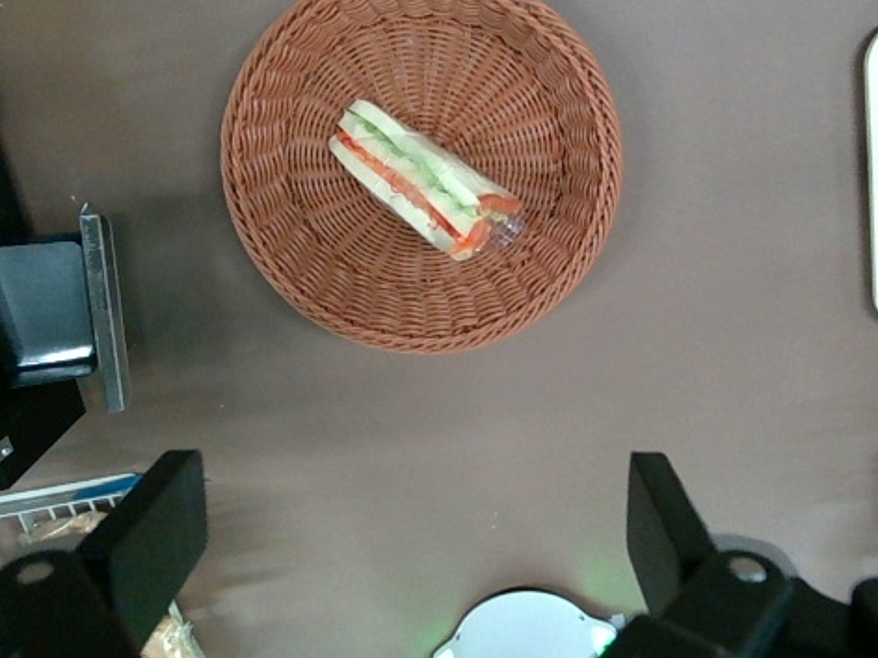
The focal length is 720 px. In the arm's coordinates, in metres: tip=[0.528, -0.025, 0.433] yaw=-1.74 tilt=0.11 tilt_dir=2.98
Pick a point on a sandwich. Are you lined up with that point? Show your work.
Sandwich: pixel (428, 179)
Where the gripper would land: (453, 174)
Error right in the picture ≈ -0.017 m
Error up in the picture ≈ -0.003 m
Picture right, in the arm's axes = (cos(yaw), sin(yaw)) = (cos(-1.74), sin(-1.74)) = (-0.168, -0.986)
Picture up, in the arm's axes = (-sin(yaw), cos(yaw)) = (0.986, -0.168)
Move = error right * picture right + error up * picture up = -0.017 * (-0.168, -0.986) + (-0.003) * (0.986, -0.168) = (0.000, 0.017) m
New position = tip + move = (0.528, -0.025) + (0.000, 0.017) = (0.528, -0.008) m
Length of the move = sqrt(0.000^2 + 0.017^2) = 0.017 m
Lined up (within 0.02 m)? 0.017 < 0.02, so yes
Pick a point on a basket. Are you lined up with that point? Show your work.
Basket: pixel (545, 56)
Where the gripper would land: (453, 174)
Error right in the picture ≈ 0.066 m
Error up in the picture ≈ 0.074 m
Picture right, in the arm's axes = (cos(yaw), sin(yaw)) = (cos(-1.74), sin(-1.74)) = (-0.168, -0.986)
Picture up, in the arm's axes = (-sin(yaw), cos(yaw)) = (0.986, -0.168)
Move = error right * picture right + error up * picture up = 0.066 * (-0.168, -0.986) + 0.074 * (0.986, -0.168) = (0.062, -0.078) m
New position = tip + move = (0.528, -0.025) + (0.062, -0.078) = (0.590, -0.103) m
Length of the move = sqrt(0.062^2 + (-0.078)^2) = 0.100 m
Lined up (within 0.02 m)? 0.100 >= 0.02, so no
